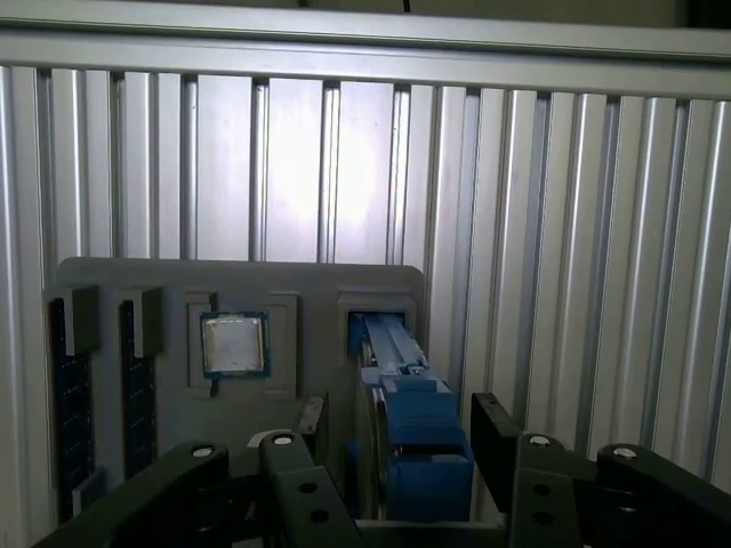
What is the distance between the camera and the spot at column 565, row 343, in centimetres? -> 26.6 centimetres
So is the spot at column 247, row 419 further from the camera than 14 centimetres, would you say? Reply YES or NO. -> YES
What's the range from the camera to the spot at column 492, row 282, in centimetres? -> 26.3 centimetres
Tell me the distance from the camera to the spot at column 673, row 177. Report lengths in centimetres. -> 25.9 centimetres
